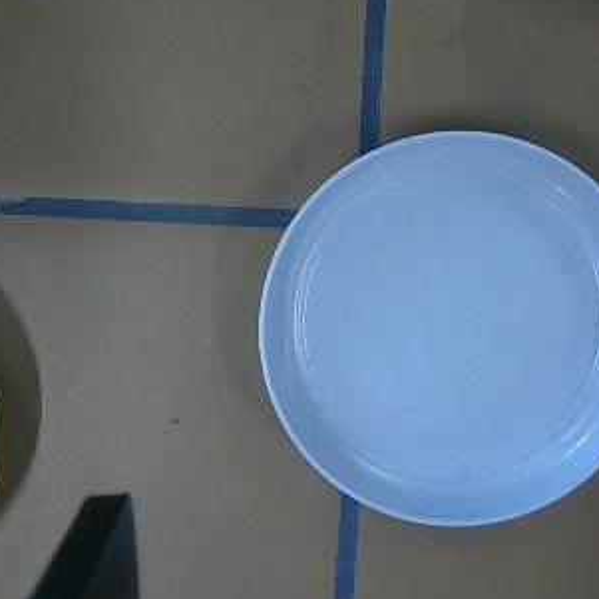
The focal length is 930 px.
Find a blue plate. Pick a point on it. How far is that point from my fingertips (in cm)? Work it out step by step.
Where the fingertips would meet: at (410, 512), depth ~ 16.0 cm
Blue plate: at (460, 319), depth ~ 48.4 cm
Ahead = object depth - fingertip depth = 48.4 - 16.0 = 32.4 cm
Right of the fingertips ~ 5.0 cm
Down from the fingertips ~ 1.6 cm
Distance = sqrt(ahead**2 + right**2 + down**2) = sqrt(32.4**2 + 5.0**2 + 1.6**2) = 32.8 cm
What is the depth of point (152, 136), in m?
0.479
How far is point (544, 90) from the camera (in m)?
0.481
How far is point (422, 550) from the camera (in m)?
0.496
